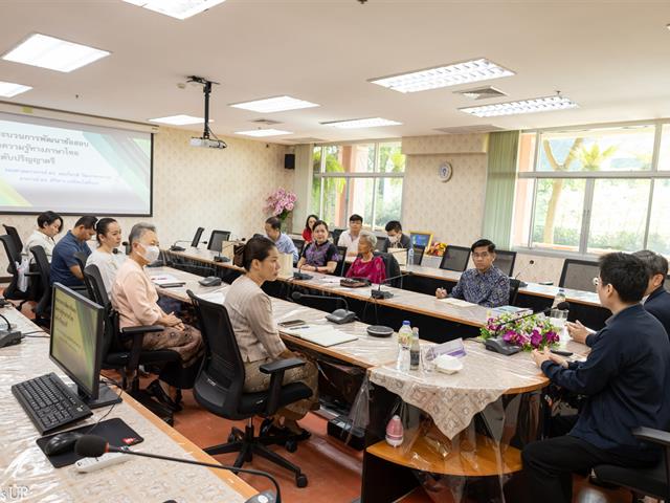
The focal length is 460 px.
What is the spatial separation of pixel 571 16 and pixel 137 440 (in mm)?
3306

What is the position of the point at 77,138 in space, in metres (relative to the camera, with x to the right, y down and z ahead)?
(-4.27, -1.87, 7.59)

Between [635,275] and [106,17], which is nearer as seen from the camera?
[635,275]

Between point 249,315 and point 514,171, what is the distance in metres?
6.06

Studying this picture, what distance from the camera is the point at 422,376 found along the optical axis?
81.5 inches

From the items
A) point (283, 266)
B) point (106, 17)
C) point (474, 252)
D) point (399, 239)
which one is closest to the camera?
point (106, 17)

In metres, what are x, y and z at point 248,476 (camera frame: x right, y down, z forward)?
(-0.47, 1.22, 2.48)

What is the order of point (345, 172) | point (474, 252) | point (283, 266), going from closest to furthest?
point (474, 252)
point (283, 266)
point (345, 172)

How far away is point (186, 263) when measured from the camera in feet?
20.6

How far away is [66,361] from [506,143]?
699cm

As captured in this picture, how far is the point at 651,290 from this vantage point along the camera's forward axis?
9.04 feet

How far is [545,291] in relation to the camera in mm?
4531

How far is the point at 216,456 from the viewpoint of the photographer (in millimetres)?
2518

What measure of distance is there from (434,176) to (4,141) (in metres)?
6.92

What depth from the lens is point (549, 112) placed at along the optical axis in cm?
577

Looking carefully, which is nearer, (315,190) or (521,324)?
(521,324)

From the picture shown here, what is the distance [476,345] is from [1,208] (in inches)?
296

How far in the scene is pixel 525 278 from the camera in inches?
281

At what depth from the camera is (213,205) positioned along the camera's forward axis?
31.4 ft

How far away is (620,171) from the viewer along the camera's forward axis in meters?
6.36

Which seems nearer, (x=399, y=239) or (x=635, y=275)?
(x=635, y=275)

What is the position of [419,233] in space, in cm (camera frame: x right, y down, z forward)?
(153, -33, 833)

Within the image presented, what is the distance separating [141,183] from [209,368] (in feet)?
22.6
